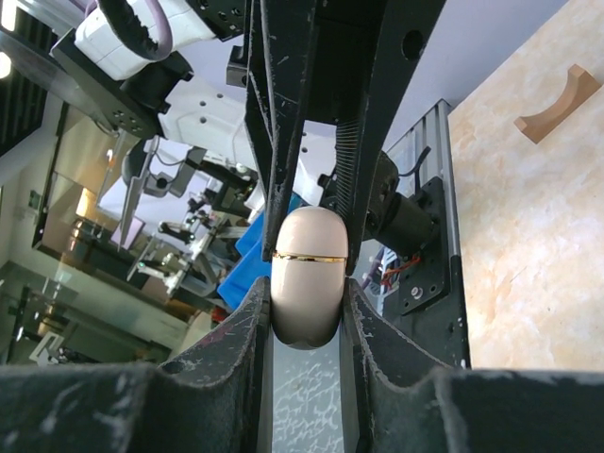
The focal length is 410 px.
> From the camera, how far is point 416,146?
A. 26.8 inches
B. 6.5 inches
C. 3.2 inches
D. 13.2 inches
A.
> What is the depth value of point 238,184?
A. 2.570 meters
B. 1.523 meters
B.
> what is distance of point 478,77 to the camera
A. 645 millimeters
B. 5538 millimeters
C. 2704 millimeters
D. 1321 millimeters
A.
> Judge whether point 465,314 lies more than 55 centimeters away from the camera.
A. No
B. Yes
A.
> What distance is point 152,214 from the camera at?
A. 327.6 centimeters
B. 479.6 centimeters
A.
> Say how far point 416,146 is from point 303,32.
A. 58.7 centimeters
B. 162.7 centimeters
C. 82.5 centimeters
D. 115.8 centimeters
A.
